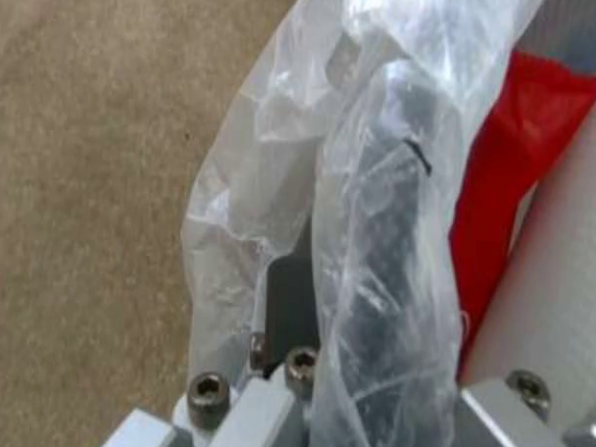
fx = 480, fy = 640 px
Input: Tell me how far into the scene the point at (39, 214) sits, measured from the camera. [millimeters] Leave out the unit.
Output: 393
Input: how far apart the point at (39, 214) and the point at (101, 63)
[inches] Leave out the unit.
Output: 5.3
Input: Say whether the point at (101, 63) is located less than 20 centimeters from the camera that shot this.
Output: no
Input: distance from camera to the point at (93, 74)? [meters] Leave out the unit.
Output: 0.460
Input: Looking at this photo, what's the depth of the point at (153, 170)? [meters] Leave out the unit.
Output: 0.444
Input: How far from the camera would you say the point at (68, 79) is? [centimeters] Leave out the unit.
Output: 44.9
